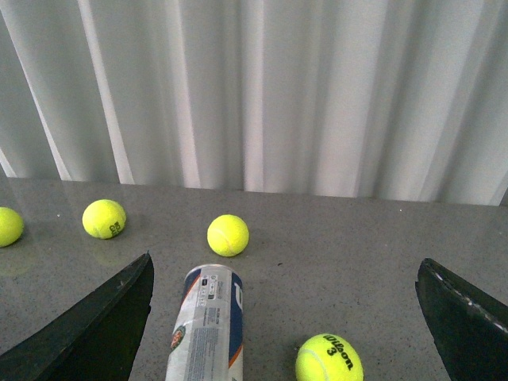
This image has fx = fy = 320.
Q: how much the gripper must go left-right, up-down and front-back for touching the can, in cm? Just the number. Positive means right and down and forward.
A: [-5, +21, +12]
